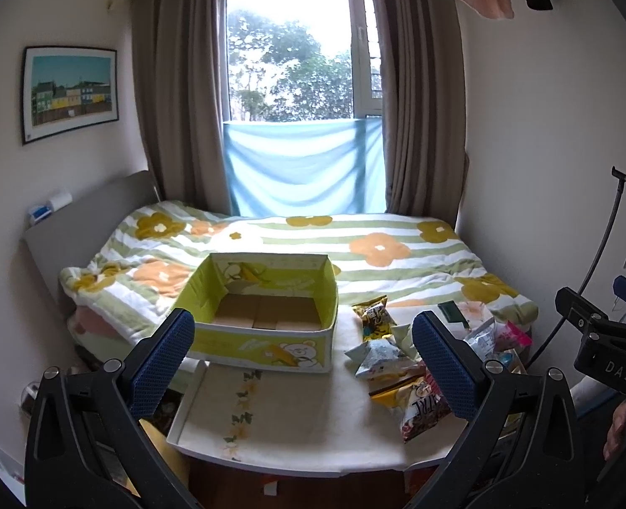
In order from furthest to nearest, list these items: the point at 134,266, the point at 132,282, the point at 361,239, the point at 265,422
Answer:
the point at 361,239
the point at 134,266
the point at 132,282
the point at 265,422

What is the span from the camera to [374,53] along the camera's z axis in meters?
1.275

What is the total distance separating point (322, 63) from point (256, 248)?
4.145ft

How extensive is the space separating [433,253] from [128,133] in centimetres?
199.0

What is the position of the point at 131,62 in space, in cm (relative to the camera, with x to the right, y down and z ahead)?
(-124.6, -130.1, 106.5)

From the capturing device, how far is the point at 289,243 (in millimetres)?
1283

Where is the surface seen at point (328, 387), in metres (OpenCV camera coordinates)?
(0.030, 0.246, 0.433)

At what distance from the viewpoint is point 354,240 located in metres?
1.274

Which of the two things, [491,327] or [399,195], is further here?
[399,195]

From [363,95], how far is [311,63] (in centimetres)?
40.7

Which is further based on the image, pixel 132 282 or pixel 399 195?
pixel 399 195

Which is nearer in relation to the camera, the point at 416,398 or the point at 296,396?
the point at 416,398

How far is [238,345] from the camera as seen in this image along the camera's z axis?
417mm

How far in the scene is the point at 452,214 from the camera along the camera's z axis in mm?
1513

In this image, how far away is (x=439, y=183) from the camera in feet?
4.834

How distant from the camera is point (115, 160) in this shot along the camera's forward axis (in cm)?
119.8

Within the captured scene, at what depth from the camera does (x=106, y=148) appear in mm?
1102

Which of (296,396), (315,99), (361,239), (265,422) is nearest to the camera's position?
(265,422)

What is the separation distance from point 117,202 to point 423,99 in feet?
6.309

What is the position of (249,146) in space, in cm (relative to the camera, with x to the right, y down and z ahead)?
(-42.7, -72.8, 159.9)

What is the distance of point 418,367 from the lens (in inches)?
15.41

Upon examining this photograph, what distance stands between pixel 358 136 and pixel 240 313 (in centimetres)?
140.9

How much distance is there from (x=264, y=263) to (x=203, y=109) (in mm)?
1279
